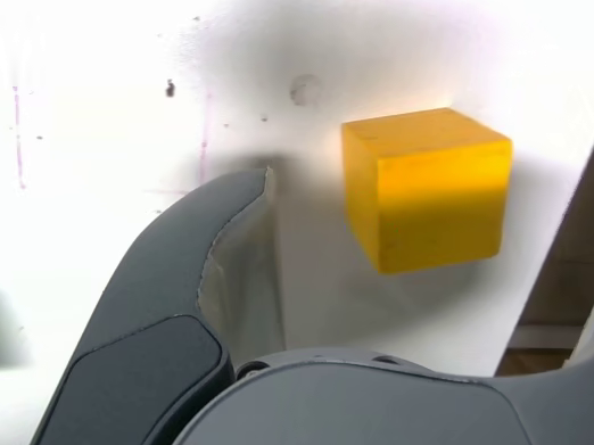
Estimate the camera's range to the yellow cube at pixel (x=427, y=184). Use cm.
13.4 cm

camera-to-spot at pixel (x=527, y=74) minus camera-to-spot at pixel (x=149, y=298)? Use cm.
8.6 cm

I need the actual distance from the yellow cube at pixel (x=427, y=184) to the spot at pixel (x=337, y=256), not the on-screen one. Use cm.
6.2 cm

